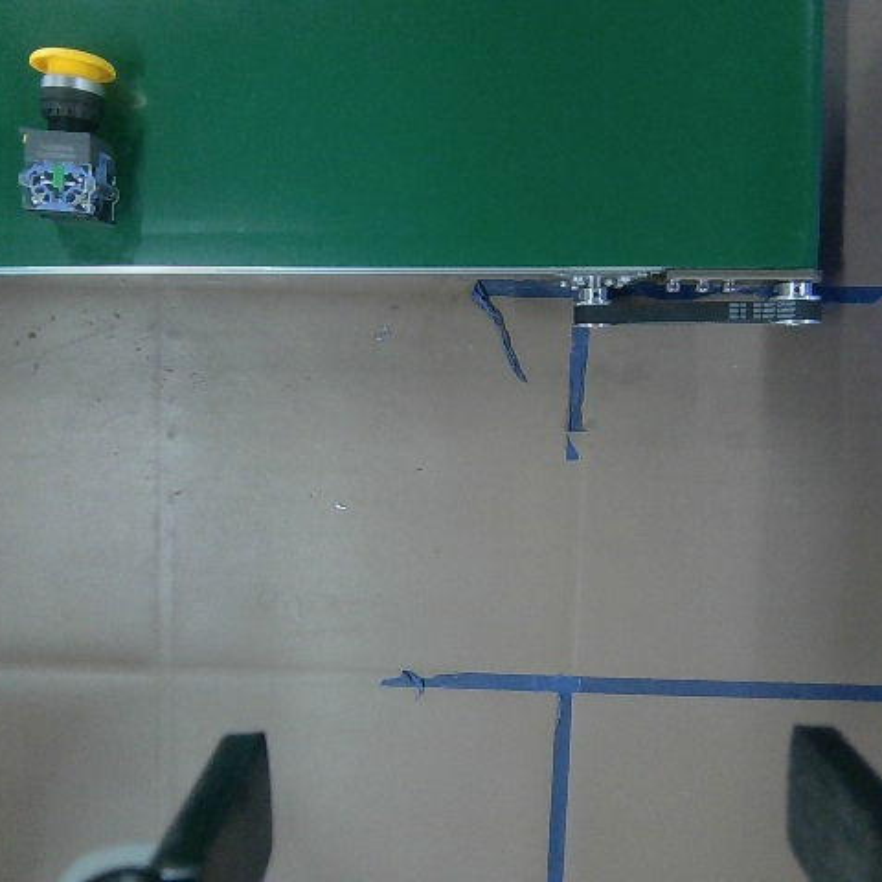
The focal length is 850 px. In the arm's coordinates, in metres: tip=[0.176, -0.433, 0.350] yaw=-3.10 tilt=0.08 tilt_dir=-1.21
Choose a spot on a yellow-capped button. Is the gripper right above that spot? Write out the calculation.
Yellow-capped button: pixel (72, 63)
Going straight down, the gripper lands at: (499, 529)
Error right in the picture ≈ -0.209 m
Error up in the picture ≈ 0.246 m
Picture right, in the arm's axes = (cos(yaw), sin(yaw)) = (cos(-3.10), sin(-3.10)) = (-0.999, -0.042)
Picture up, in the arm's axes = (-sin(yaw), cos(yaw)) = (0.042, -0.999)
Move = error right · picture right + error up · picture up = -0.209 · (-0.999, -0.042) + 0.246 · (0.042, -0.999) = (0.219, -0.237) m
New position = tip + move = (0.176, -0.433) + (0.219, -0.237) = (0.395, -0.670) m
Length of the move = √(0.219² + (-0.237)²) = 0.323 m
Lined up (within 0.02 m)? 0.323 ≥ 0.02, so no
